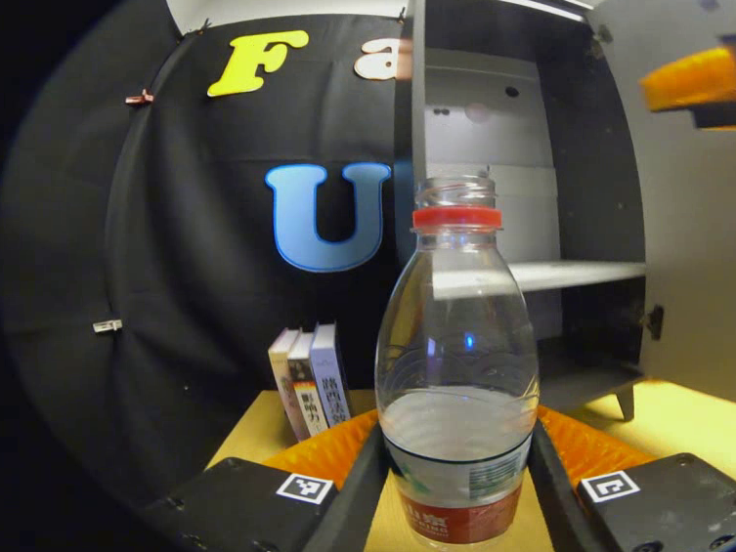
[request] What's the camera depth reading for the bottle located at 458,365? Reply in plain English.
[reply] The bottle located at 458,365 lies at roughly 9.0 cm from the camera.
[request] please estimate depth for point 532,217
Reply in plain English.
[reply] In camera coordinates, point 532,217 has a depth of 59.4 cm.
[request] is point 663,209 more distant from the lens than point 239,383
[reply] No
